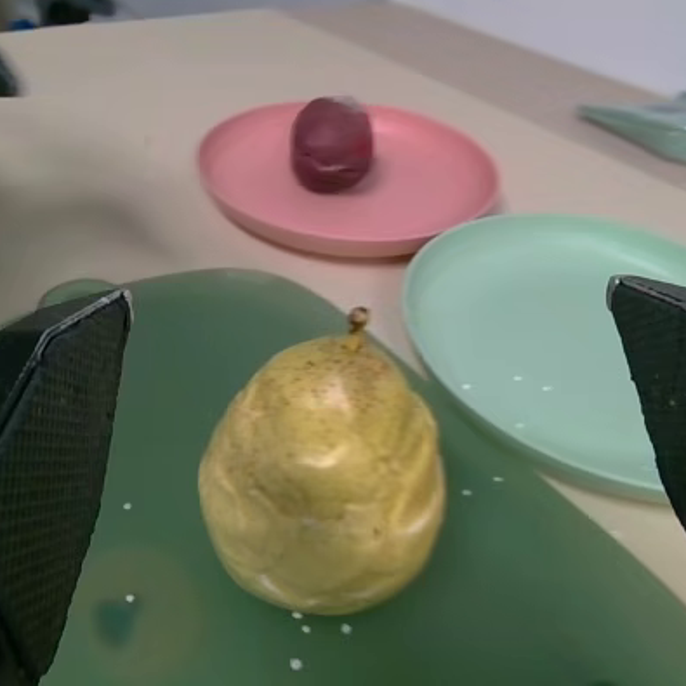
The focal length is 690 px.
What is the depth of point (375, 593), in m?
0.190
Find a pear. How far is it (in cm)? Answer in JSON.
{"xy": [318, 469], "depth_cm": 17.8}
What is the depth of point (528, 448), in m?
0.257
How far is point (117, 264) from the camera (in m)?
0.365
